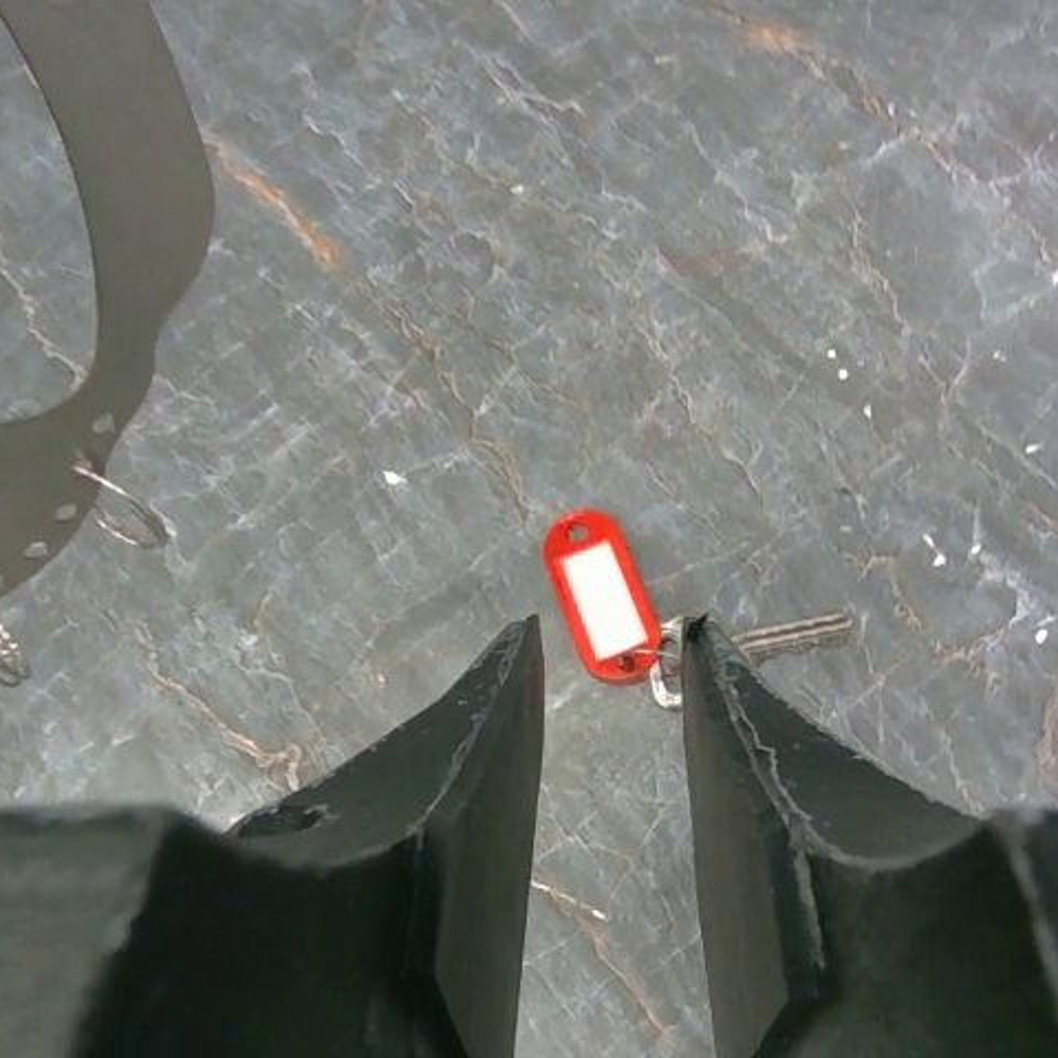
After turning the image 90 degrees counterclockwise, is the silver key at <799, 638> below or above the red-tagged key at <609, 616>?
above

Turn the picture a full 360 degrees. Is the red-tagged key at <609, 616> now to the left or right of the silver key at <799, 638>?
left

